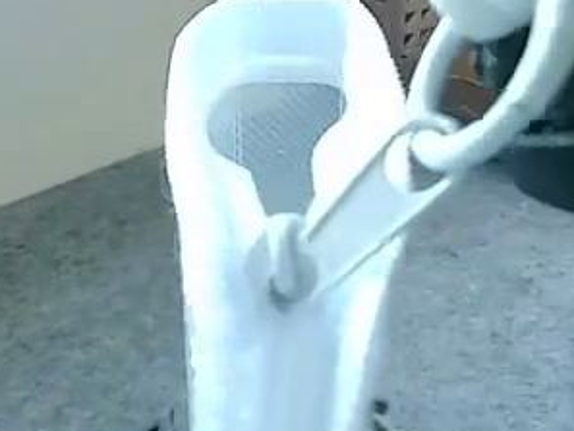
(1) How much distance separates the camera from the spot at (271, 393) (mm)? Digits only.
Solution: 115
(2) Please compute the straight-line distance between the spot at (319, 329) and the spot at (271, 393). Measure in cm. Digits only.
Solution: 1.2
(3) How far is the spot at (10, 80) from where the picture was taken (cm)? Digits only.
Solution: 57.3
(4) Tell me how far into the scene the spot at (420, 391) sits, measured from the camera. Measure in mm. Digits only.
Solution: 435
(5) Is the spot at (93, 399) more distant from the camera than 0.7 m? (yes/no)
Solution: no
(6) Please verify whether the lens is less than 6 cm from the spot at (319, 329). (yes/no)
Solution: no
